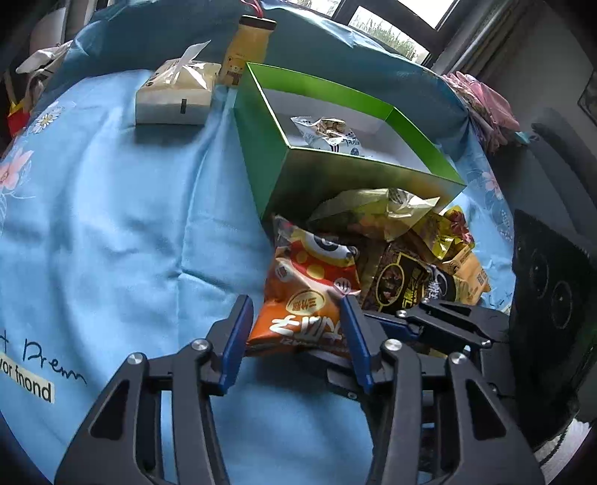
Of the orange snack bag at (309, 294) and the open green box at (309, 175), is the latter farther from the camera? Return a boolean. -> True
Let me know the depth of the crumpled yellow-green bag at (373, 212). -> 14.6cm
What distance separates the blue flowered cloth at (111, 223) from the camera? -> 12.3cm
